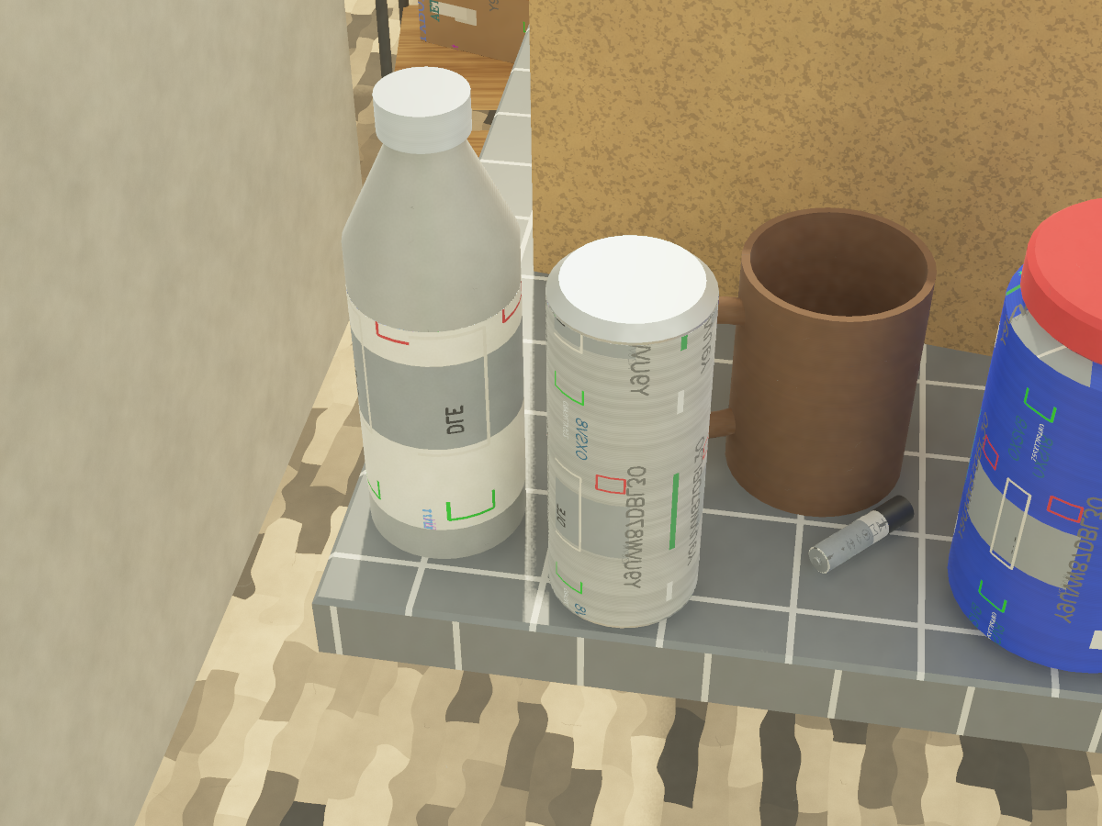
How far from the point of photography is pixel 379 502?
23.63 inches

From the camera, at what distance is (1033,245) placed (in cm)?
50.1

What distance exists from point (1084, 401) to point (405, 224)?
0.692ft

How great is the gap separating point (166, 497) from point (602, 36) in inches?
32.66

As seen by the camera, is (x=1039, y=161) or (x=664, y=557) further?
(x=1039, y=161)

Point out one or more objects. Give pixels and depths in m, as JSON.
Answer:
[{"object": "can", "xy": [627, 426], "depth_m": 0.511}, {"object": "bottle", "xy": [436, 326], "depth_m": 0.533}]

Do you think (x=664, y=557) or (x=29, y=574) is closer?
(x=664, y=557)

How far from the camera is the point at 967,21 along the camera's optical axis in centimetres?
59.9

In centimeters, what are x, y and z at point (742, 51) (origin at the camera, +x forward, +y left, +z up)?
(63.4, -7.3, 13.8)

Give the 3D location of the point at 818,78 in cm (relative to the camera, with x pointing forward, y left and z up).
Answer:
(63.2, -10.2, 12.7)

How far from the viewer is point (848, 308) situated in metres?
0.632

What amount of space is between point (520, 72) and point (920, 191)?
0.284 m

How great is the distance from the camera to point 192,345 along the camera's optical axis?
54.97 inches

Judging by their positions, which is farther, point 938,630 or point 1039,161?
point 1039,161

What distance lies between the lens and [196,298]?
1393 millimetres

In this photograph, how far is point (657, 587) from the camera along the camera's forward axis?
56.2 centimetres

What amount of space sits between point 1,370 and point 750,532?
0.618 meters

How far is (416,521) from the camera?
593 mm
